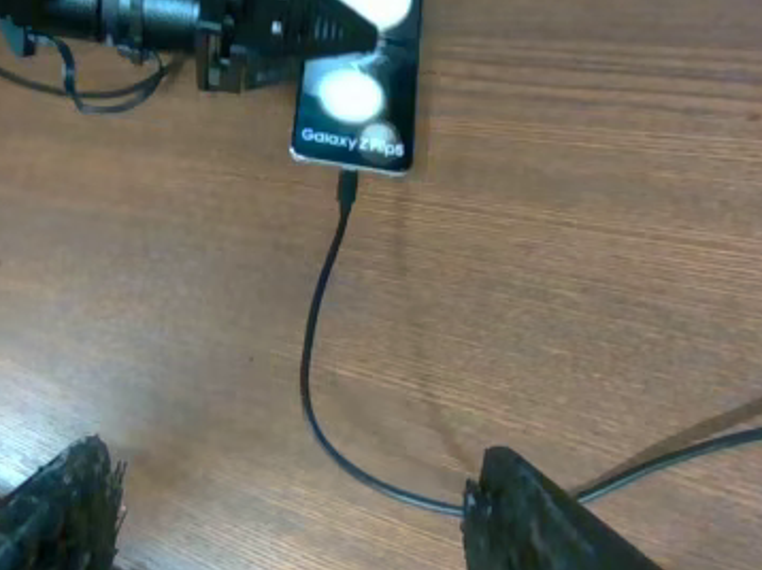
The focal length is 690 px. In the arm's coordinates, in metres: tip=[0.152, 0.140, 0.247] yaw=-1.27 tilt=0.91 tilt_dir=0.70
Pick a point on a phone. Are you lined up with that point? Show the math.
Phone: pixel (358, 88)
Where the gripper would land if it went straight down: (558, 498)
Error right in the image: about -0.082 m
Error up in the image: about 0.229 m
Image right, in the arm's axes = (cos(yaw), sin(yaw)) = (cos(-1.27), sin(-1.27)) = (0.296, -0.955)
Image up, in the arm's axes = (-sin(yaw), cos(yaw)) = (0.955, 0.296)
Move = error right * image right + error up * image up = -0.082 * (0.296, -0.955) + 0.229 * (0.955, 0.296) = (0.194, 0.146) m
Target = tip + move = (0.152, 0.140) + (0.194, 0.146) = (0.346, 0.286) m
Length of the move = sqrt(0.194^2 + 0.146^2) = 0.243 m
Lined up (within 0.02 m)? 0.243 >= 0.02, so no
